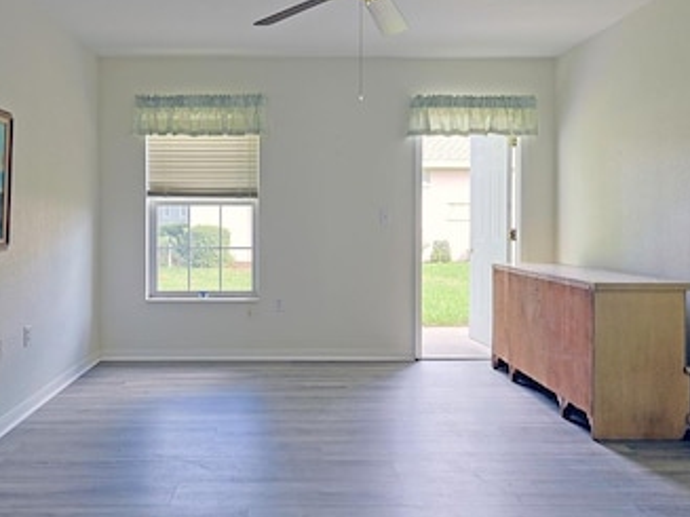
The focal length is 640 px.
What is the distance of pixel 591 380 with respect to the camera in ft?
11.9

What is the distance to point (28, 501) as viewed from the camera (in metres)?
2.63

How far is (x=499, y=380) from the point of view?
15.8 feet

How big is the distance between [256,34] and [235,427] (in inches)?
106

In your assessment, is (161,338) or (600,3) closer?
(600,3)

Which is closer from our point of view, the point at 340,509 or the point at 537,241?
the point at 340,509

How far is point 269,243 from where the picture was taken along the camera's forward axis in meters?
5.26

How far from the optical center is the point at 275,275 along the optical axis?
17.4 ft

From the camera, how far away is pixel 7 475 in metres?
2.86

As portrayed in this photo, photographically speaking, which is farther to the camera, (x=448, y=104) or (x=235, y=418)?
(x=448, y=104)

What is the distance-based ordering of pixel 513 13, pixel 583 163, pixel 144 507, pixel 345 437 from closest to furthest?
pixel 144 507 → pixel 345 437 → pixel 513 13 → pixel 583 163

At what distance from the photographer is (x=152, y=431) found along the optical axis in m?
3.49

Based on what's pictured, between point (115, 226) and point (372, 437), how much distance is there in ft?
9.42

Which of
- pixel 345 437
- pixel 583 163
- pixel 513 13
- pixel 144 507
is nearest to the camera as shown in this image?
pixel 144 507

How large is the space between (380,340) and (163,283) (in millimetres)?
1867

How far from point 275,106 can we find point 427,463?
10.3 feet

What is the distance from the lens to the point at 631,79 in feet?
14.1

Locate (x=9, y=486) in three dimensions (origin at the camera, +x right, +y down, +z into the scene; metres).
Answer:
(-1.49, 1.00, 2.76)

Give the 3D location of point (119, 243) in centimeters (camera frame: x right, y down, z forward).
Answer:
(-187, -13, 514)

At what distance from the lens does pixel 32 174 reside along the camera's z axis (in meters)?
3.72

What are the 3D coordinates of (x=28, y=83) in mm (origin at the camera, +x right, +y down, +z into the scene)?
(-1892, -1046, 3612)

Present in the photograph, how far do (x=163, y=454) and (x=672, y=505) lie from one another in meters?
2.26

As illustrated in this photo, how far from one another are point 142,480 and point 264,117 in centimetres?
313
